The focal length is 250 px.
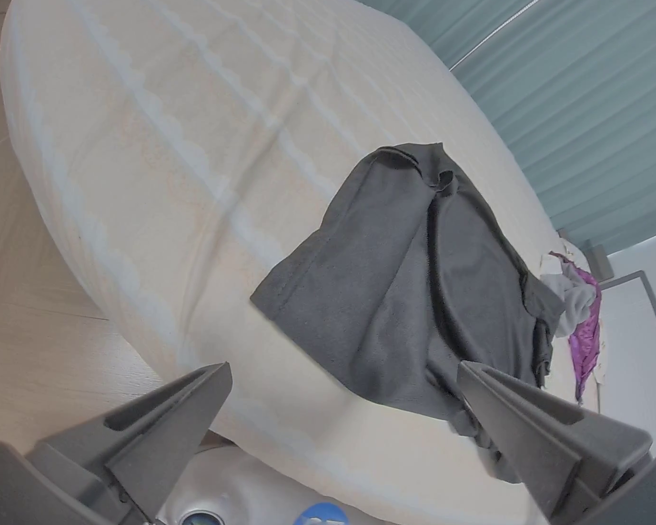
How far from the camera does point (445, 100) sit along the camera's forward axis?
539mm

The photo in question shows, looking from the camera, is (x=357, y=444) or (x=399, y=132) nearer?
(x=357, y=444)

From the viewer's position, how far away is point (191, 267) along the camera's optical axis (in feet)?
0.407

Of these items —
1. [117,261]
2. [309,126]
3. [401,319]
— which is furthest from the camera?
[309,126]

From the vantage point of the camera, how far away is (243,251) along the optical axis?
141 millimetres

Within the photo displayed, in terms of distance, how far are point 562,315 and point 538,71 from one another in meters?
1.393

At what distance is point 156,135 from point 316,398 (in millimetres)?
191

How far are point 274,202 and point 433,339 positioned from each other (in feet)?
0.535

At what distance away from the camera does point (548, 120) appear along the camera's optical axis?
96.8cm

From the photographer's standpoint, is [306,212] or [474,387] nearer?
[474,387]

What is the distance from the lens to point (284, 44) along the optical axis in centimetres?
23.0

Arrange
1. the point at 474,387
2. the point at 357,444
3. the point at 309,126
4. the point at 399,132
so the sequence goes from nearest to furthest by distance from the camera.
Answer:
the point at 474,387
the point at 357,444
the point at 309,126
the point at 399,132

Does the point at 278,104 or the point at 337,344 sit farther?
the point at 278,104

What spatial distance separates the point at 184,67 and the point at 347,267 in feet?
0.684

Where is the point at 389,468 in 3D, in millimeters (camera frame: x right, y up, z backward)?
(41, -147, -143)

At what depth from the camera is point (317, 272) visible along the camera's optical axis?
0.160 metres

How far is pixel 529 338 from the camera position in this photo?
31.2 centimetres

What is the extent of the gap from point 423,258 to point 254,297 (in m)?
0.158

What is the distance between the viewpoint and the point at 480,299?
0.870 ft

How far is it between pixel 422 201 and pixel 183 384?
0.250 metres

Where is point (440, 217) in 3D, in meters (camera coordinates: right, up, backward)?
(0.123, 0.049, -0.252)

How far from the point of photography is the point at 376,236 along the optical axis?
0.190 meters

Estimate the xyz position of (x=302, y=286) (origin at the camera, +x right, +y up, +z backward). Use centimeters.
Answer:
(-1.6, -1.5, -15.3)
